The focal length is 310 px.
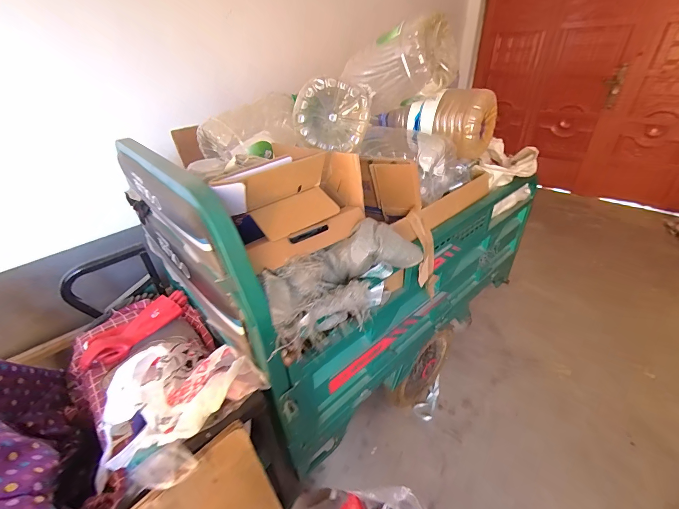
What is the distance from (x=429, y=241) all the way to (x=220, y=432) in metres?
0.725

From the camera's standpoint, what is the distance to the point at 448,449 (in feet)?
4.639

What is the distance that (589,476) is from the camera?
4.015 ft

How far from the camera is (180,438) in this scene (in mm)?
600

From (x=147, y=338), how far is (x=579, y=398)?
1915 mm

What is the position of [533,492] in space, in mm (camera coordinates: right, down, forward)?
(771, 949, 1244)

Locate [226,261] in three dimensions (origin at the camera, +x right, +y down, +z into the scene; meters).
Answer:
(-0.215, 0.012, 0.591)

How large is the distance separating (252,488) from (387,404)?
0.960m

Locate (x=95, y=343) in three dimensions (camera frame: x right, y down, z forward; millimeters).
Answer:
(-846, 308, 1072)

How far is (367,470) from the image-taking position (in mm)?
1366

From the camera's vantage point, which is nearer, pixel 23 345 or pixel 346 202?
pixel 346 202

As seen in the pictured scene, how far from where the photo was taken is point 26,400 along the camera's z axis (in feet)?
3.393

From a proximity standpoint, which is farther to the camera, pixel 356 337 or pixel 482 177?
pixel 482 177

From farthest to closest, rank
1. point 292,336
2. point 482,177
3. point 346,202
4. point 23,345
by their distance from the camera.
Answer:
point 23,345 → point 482,177 → point 346,202 → point 292,336

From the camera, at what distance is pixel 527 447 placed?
136.1cm

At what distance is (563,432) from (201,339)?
61.94 inches

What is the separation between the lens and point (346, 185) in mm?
813

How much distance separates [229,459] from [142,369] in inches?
11.92

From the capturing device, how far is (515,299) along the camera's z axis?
7.127 ft

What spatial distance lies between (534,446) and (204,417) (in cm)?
143.7

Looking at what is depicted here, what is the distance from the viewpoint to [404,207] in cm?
97.5

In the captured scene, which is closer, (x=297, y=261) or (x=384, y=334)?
(x=297, y=261)

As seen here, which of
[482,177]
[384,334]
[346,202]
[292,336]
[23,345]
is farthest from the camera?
[23,345]
